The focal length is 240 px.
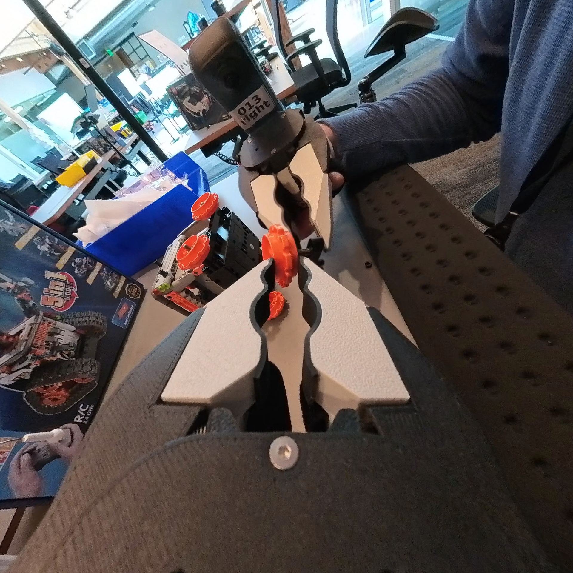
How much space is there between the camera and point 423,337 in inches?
7.91

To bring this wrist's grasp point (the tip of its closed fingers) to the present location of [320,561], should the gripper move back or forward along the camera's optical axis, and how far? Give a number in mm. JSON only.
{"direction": "back", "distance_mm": 115}

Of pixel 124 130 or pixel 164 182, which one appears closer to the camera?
pixel 164 182

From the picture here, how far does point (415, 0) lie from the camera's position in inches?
118.93

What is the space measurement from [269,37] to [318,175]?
21.823 feet

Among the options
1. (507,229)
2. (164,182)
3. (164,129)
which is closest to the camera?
(507,229)

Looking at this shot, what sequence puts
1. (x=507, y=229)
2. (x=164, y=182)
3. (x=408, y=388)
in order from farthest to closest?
(x=164, y=182) > (x=507, y=229) > (x=408, y=388)

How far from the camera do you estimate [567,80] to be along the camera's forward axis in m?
0.151

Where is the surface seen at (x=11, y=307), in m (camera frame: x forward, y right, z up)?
(0.297, -0.340, -0.026)

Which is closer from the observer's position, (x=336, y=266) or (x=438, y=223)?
(x=438, y=223)

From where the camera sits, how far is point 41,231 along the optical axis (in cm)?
35.4

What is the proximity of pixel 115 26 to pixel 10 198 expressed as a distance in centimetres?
388.9

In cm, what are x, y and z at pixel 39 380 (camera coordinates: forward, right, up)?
(29.7, -30.6, -11.6)

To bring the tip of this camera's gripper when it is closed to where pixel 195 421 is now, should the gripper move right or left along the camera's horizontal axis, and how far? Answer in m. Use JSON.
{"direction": "left", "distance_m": 0.022}

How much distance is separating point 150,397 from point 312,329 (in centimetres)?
5.2

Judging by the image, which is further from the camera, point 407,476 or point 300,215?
point 300,215

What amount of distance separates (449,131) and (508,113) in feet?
0.365

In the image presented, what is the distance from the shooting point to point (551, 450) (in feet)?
0.444

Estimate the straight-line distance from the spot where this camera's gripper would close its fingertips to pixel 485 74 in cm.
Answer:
32.5

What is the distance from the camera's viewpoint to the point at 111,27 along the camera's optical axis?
14.080 feet

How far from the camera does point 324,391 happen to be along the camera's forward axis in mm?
69

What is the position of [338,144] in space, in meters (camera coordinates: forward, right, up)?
(0.299, 0.065, 0.176)

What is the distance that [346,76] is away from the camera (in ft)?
5.700

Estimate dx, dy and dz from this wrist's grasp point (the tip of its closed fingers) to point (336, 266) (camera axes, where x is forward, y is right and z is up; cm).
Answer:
(15.4, 6.3, 1.0)

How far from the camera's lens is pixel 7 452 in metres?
0.258

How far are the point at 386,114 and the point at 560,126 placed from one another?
0.583ft

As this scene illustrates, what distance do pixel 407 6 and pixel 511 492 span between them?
4.892m
